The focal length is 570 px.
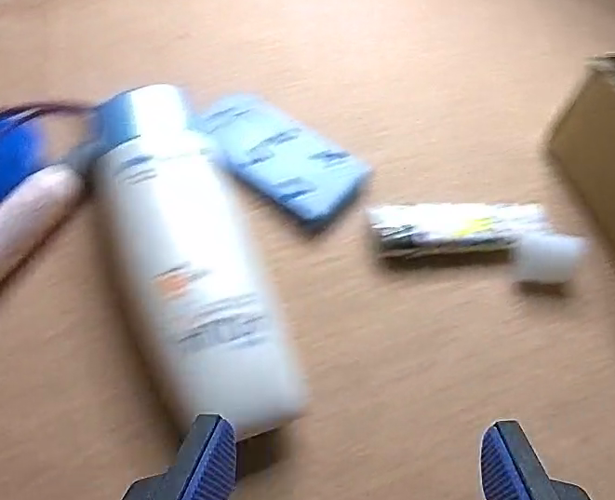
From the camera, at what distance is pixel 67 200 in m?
0.21

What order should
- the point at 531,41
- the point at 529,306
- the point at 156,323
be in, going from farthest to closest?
the point at 531,41
the point at 529,306
the point at 156,323

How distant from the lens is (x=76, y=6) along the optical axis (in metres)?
0.29

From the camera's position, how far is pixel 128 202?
202 mm

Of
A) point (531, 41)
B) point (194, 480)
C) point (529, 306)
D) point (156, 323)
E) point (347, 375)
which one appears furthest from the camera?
point (531, 41)

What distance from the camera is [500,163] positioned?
0.909ft

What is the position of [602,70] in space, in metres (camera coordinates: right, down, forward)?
(0.134, -0.085, 0.232)

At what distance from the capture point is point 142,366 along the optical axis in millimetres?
196

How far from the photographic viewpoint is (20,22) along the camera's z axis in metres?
0.28

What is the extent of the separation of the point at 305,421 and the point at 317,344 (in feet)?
0.10

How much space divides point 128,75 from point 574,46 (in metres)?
0.29

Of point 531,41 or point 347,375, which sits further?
point 531,41

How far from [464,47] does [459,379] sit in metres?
0.21

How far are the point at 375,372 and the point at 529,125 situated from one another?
17.6cm

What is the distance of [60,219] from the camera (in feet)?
0.73

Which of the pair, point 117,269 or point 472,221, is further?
point 472,221

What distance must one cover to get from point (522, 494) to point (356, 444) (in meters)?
0.11

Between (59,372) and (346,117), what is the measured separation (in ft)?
0.57

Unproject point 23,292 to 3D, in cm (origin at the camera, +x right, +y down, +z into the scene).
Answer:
(-11.0, 1.5, 20.3)

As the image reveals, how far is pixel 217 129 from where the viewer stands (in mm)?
254

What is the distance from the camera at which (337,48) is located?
0.30 meters

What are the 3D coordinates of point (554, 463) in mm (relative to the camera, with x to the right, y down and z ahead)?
(96, 83, 198)

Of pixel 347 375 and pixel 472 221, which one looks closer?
pixel 347 375
